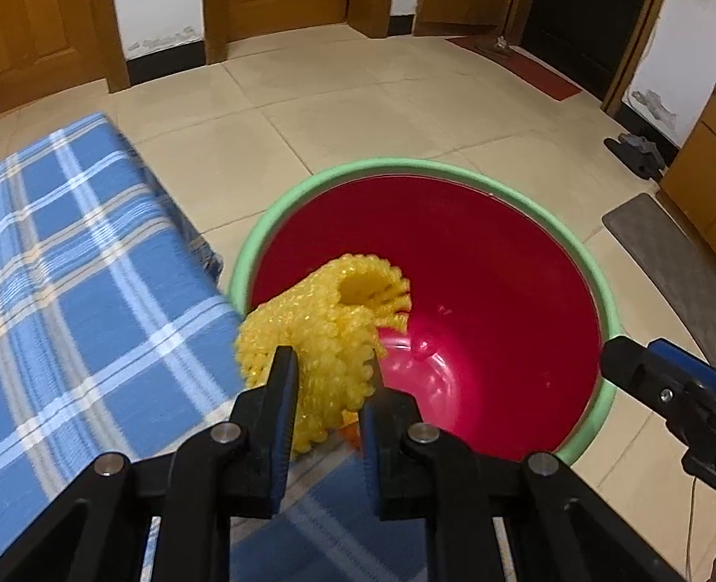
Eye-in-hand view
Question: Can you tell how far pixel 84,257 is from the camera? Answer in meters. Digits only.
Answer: 0.178

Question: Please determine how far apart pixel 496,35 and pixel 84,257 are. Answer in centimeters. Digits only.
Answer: 263.5

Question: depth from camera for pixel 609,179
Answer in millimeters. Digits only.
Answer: 1294

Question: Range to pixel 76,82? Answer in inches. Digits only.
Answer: 48.5

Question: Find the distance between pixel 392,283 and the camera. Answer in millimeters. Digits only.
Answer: 134

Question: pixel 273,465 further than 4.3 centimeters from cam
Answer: yes

